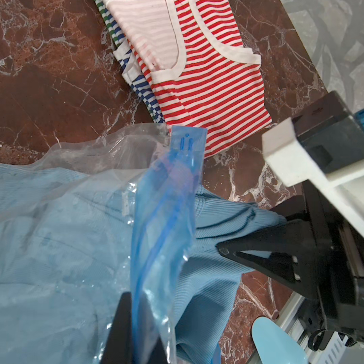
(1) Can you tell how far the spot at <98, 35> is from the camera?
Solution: about 11.4 in
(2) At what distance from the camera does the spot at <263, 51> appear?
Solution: about 18.4 in
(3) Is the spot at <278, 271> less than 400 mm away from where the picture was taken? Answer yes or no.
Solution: yes
